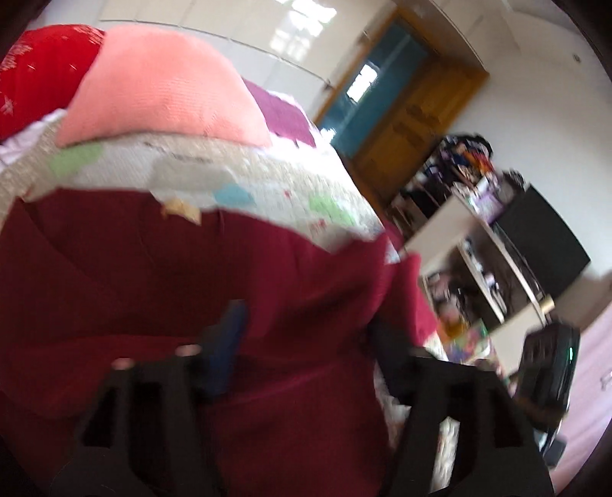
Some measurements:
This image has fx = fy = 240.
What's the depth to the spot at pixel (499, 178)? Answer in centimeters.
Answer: ~134.2 centimeters
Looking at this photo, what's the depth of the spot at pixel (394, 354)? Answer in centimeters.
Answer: ~8.8 centimeters
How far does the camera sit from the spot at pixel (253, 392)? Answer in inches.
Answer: ~6.3 inches
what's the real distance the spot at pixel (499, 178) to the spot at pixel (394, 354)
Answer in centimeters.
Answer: ~208.7 centimeters
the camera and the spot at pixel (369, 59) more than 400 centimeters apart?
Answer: no
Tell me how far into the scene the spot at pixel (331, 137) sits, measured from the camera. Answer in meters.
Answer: ~2.913 meters
